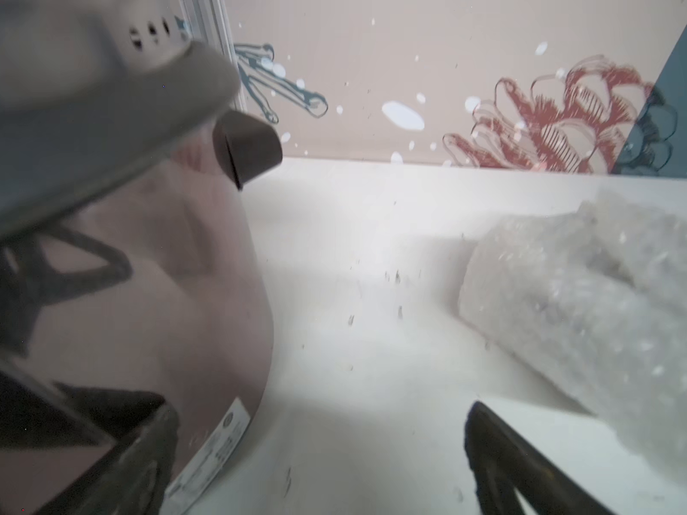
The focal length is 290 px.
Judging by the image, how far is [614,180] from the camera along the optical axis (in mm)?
372

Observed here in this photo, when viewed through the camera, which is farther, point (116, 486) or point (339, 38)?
point (339, 38)

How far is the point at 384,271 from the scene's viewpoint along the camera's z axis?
0.270 meters

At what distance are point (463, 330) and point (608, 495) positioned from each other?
100 mm

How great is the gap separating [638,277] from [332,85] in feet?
1.307

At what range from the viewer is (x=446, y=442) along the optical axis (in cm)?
17.2

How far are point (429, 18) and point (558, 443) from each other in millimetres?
413

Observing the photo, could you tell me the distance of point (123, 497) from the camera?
6.7 cm

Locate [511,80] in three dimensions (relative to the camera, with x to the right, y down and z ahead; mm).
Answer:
(211, -210, 381)

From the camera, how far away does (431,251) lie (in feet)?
0.945

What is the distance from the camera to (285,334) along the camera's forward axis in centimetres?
22.2

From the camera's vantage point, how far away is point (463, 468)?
163 mm

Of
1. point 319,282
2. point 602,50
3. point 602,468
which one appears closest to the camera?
point 602,468

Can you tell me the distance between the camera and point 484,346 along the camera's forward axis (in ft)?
0.704

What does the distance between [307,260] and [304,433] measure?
5.76 inches

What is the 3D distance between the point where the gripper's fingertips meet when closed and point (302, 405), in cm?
10.0

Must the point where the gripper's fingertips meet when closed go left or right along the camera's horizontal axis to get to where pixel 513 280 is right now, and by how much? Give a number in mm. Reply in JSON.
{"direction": "right", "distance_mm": 99}

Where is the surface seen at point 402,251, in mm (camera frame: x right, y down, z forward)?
(56, -6, 289)

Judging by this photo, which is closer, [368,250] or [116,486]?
[116,486]

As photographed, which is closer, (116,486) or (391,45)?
(116,486)

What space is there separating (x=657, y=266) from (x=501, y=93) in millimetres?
334

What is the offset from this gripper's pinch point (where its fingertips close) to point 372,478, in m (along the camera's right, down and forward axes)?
(0.023, 0.063, 0.063)

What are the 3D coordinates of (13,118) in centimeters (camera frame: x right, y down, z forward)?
(-5.8, -2.3, 4.5)

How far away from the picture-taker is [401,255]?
11.22 inches

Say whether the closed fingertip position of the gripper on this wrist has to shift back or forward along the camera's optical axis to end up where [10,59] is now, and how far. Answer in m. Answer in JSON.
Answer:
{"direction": "back", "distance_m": 0.049}

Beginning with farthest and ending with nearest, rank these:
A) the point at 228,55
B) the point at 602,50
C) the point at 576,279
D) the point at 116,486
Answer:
the point at 228,55 > the point at 602,50 > the point at 576,279 > the point at 116,486

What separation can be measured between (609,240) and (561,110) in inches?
13.06
